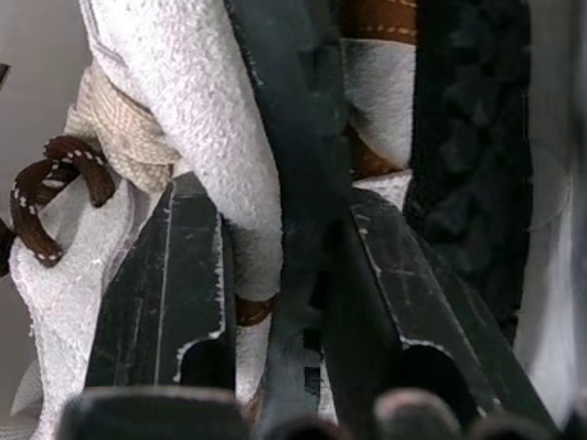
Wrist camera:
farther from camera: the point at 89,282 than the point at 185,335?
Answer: yep
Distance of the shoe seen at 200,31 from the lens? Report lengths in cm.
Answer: 6.8
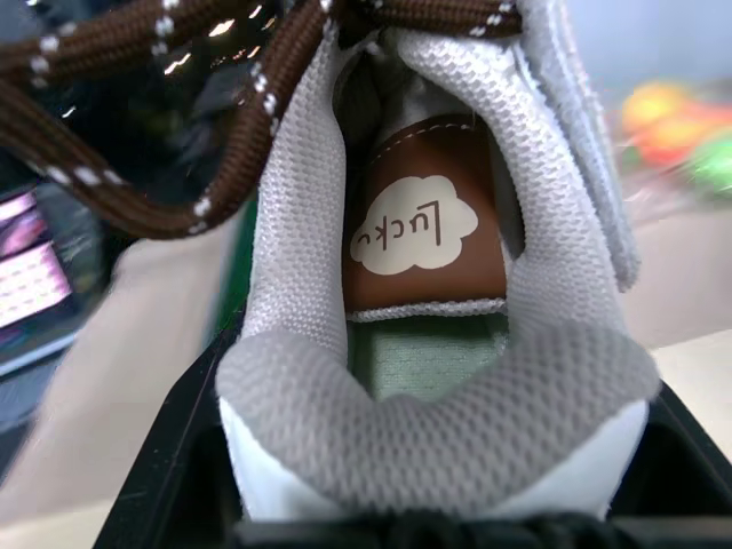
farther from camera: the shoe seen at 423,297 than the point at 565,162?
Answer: yep
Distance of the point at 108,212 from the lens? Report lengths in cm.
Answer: 7.2
